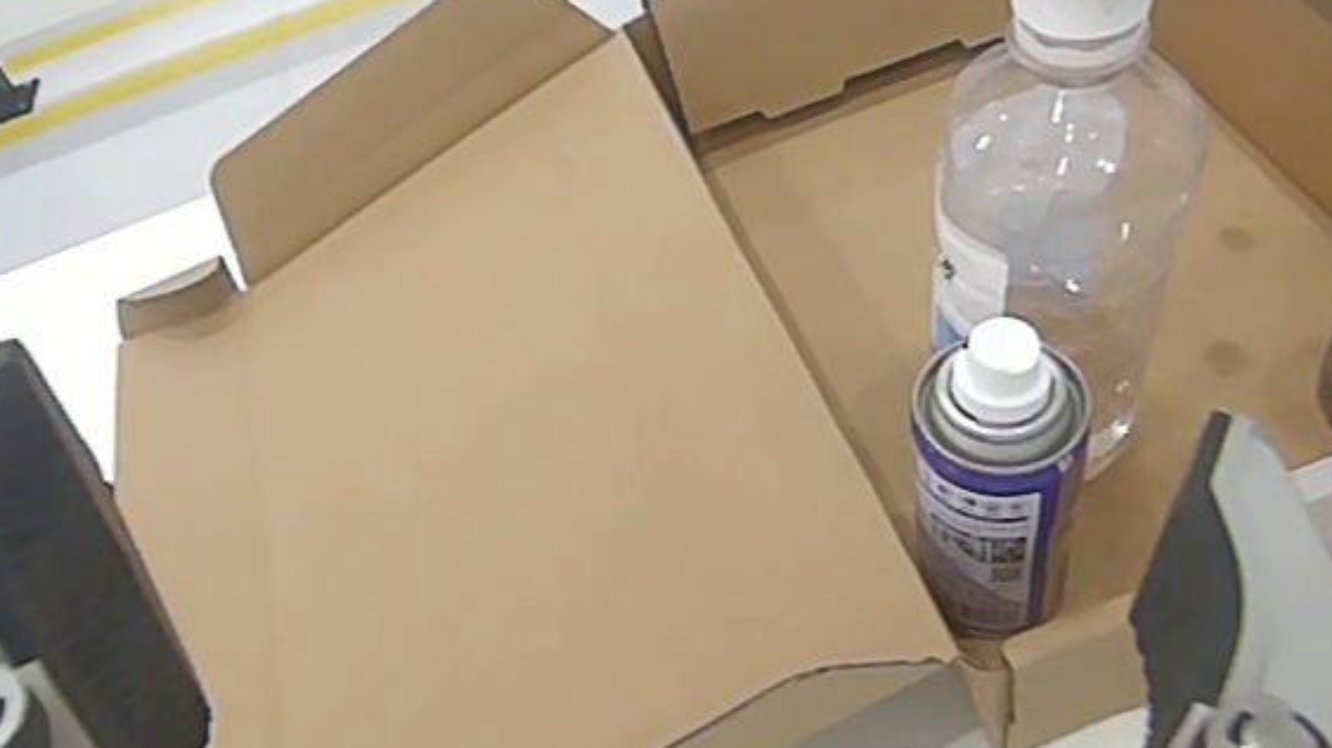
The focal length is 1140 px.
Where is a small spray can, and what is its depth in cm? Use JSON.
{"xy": [999, 410], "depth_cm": 27.4}
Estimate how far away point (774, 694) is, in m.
0.251
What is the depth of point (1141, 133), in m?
0.272
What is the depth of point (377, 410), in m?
0.427
